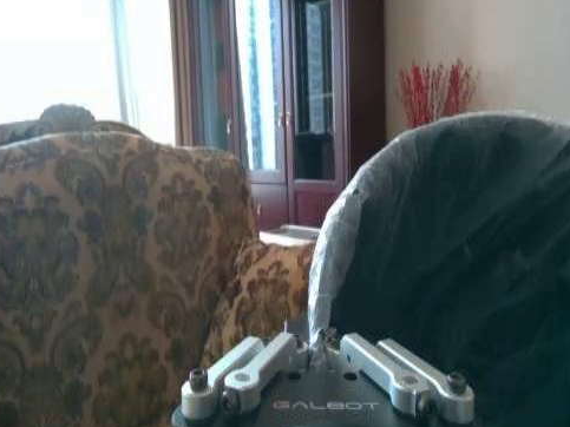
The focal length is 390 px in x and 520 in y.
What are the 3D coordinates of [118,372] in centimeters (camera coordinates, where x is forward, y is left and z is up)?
(93.5, 40.0, -28.5)

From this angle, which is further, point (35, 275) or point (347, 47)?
point (347, 47)

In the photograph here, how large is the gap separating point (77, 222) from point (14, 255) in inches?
5.27

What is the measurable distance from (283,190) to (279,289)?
159.0cm

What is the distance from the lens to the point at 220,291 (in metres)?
1.156

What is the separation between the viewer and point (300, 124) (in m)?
2.399

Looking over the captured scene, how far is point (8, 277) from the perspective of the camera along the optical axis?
31.93 inches

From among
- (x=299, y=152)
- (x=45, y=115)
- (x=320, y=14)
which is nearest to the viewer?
(x=45, y=115)

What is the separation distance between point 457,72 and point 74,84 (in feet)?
8.387

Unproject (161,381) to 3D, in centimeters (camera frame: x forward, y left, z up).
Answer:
(100.2, 31.9, -32.4)

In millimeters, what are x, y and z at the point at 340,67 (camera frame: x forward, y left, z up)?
(2111, -308, 611)

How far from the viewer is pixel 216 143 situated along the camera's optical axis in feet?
9.868

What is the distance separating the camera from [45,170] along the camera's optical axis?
2.949ft

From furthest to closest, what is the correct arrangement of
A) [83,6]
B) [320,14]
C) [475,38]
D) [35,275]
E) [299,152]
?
[83,6] → [299,152] → [320,14] → [475,38] → [35,275]

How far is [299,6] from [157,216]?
1.644m

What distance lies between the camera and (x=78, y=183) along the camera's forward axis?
0.932 metres

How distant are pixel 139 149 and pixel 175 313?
353mm

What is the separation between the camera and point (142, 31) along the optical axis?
3.047 metres

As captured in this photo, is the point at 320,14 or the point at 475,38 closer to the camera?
the point at 475,38

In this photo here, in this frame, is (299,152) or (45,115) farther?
(299,152)

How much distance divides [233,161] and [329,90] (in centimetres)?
112.2

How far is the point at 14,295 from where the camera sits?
813mm

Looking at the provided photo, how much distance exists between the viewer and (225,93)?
2902 millimetres
